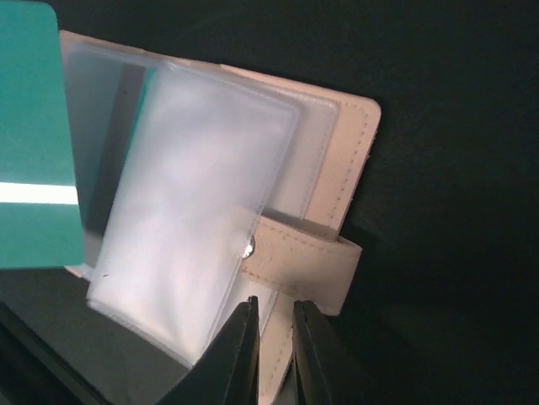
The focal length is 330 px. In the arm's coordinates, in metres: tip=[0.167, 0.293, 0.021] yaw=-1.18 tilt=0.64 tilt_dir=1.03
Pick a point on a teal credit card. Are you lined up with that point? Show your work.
Teal credit card: pixel (40, 218)
Where the gripper would land if lowered straight down: (284, 312)
Offset right in the picture ≈ -0.075 m
Offset up in the picture ≈ 0.029 m
Picture right, in the arm's axes = (cos(yaw), sin(yaw)) = (cos(-1.18), sin(-1.18)) = (0.381, -0.925)
Picture up, in the arm's axes = (-sin(yaw), cos(yaw)) = (0.925, 0.381)
Move = offset right × picture right + offset up × picture up = -0.075 × (0.381, -0.925) + 0.029 × (0.925, 0.381) = (-0.002, 0.080) m
New position = tip + move = (0.167, 0.293) + (-0.002, 0.080) = (0.165, 0.373) m
Length of the move = √((-0.002)² + 0.080²) = 0.080 m
Lined up (within 0.02 m)? 0.080 ≥ 0.02, so no
